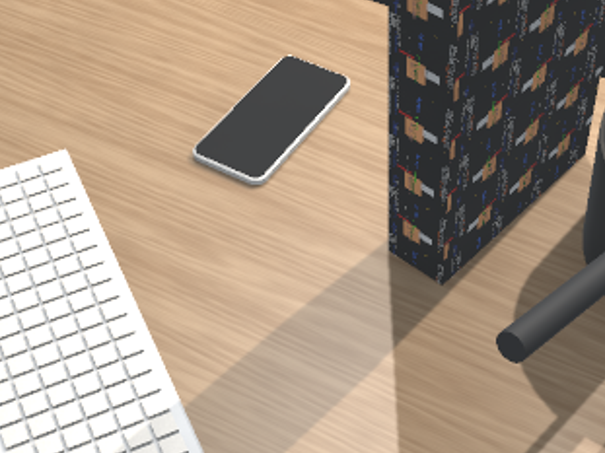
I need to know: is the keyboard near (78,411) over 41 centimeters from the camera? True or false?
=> true
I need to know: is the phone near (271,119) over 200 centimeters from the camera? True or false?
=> false
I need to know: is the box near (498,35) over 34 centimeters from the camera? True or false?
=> true
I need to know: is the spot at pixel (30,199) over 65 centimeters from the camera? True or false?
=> true
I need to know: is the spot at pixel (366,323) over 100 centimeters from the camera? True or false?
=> false
